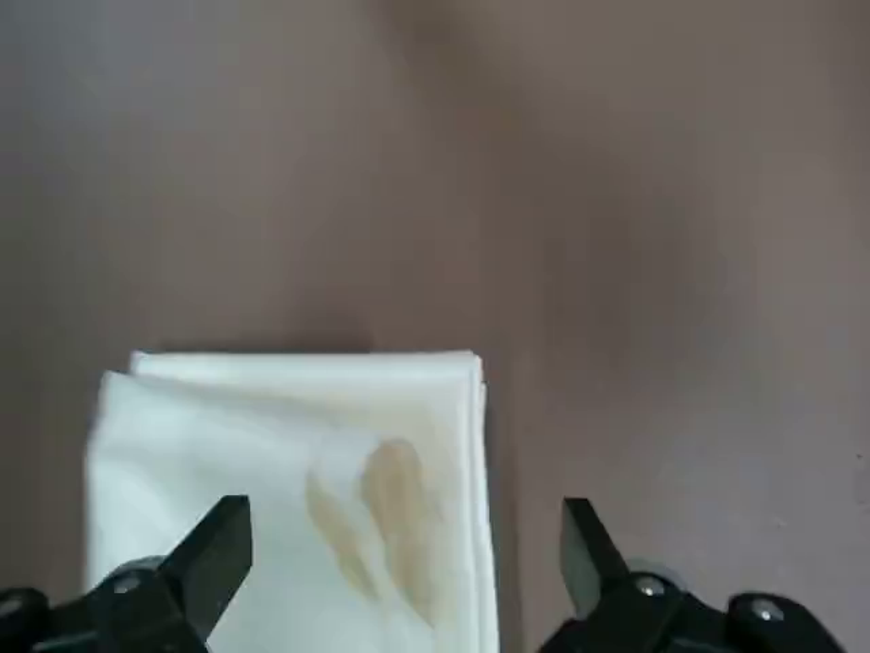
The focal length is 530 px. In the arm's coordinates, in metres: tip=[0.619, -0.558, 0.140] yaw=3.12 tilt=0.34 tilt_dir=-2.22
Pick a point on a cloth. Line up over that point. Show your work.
Cloth: pixel (355, 452)
Going straight down, the gripper lands at: (377, 463)
Offset right in the picture ≈ -0.011 m
Offset up in the picture ≈ 0.006 m
Picture right, in the arm's axes = (cos(yaw), sin(yaw)) = (cos(3.12), sin(3.12)) = (-1.000, 0.022)
Picture up, in the arm's axes = (-sin(yaw), cos(yaw)) = (-0.022, -1.000)
Move = offset right × picture right + offset up × picture up = -0.011 × (-1.000, 0.022) + 0.006 × (-0.022, -1.000) = (0.011, -0.006) m
New position = tip + move = (0.619, -0.558) + (0.011, -0.006) = (0.630, -0.564) m
Distance to move = √(0.011² + (-0.006)²) = 0.013 m
Lined up before moving (within 0.02 m)? 0.013 < 0.02, so yes
